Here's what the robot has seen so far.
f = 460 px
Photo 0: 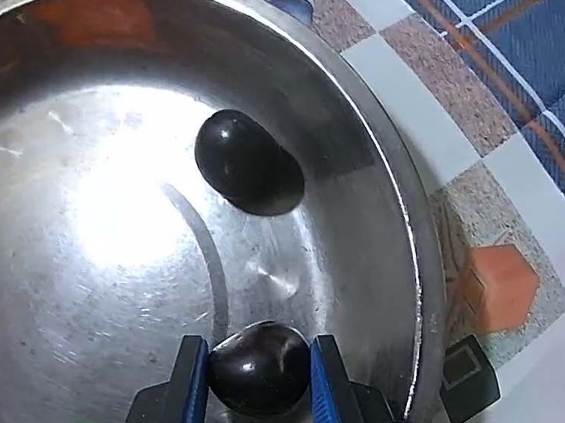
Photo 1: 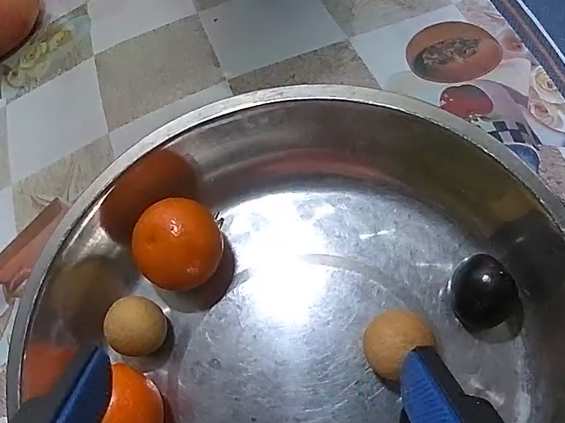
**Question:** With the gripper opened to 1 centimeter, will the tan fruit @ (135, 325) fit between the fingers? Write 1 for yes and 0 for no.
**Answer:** 0

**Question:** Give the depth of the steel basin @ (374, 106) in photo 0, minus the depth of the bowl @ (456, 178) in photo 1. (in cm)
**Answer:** -4.7 centimeters

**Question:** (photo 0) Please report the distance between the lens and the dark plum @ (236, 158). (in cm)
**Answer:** Around 13.3 centimeters

